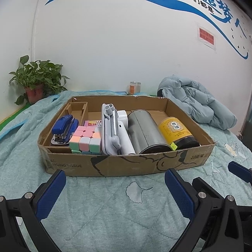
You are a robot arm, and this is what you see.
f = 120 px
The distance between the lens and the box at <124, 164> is 9 inches.
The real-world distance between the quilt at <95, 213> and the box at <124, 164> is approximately 4 inches.
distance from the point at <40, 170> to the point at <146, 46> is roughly 42 inches
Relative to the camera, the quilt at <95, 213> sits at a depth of 6 inches.
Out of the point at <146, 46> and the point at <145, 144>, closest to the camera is the point at <145, 144>.
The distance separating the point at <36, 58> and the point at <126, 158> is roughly 43 inches.
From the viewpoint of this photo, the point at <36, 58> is 27 inches away.
